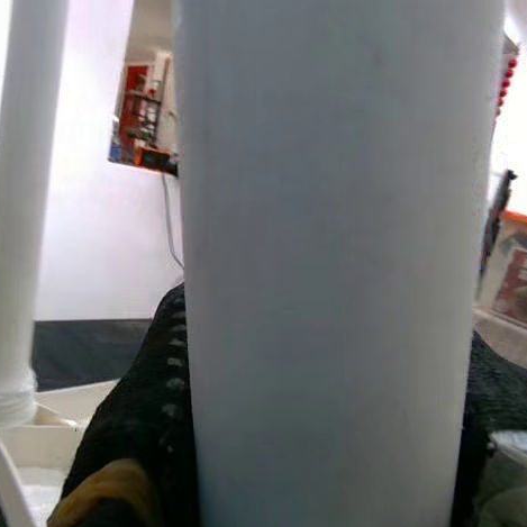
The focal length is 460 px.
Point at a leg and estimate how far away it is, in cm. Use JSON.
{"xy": [334, 257], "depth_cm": 5.1}
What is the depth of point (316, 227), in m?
0.051
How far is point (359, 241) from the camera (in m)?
0.051
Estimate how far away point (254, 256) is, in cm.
5.2
